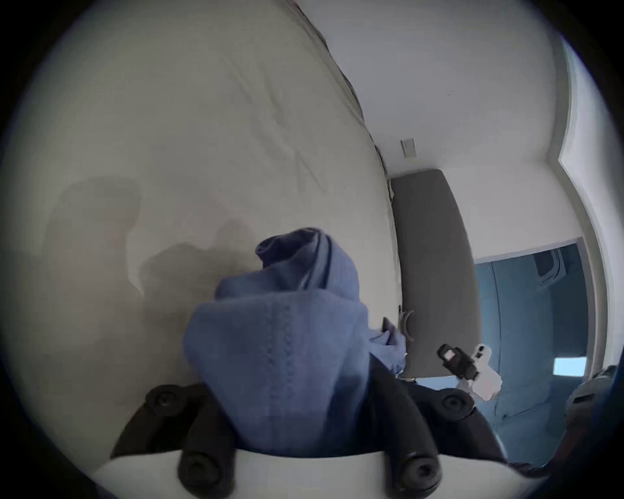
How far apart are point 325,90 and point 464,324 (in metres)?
1.192

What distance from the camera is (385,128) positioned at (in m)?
1.081

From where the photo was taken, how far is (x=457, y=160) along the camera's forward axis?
113.3 centimetres

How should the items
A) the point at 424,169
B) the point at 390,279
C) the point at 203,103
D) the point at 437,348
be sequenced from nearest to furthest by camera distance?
the point at 203,103 → the point at 390,279 → the point at 437,348 → the point at 424,169

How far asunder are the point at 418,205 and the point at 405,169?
39.8 centimetres

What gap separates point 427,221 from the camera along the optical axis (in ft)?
3.677

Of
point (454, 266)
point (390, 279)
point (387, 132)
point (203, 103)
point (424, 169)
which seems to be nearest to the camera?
point (203, 103)

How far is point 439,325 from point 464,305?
18.9 centimetres

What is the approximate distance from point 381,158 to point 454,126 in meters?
0.670

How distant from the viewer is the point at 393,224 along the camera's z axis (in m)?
1.069

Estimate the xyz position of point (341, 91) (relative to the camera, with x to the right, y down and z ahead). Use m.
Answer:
(0.103, -0.572, 0.498)

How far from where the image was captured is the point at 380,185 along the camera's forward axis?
0.853m

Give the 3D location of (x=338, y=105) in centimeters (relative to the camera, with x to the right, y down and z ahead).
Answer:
(7.0, -38.7, 39.3)

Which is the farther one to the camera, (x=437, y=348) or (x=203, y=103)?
(x=437, y=348)

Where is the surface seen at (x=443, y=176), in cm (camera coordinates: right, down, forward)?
(106.2, -59.8, 118.1)

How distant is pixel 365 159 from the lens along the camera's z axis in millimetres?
580

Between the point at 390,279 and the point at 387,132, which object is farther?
the point at 387,132

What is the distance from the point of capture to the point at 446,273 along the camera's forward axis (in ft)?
3.001

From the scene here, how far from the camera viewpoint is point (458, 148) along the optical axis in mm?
1032

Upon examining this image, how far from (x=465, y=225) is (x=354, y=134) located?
1108 mm

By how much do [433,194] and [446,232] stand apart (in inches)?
13.72

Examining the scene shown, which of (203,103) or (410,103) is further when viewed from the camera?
(410,103)

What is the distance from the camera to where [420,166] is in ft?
4.262
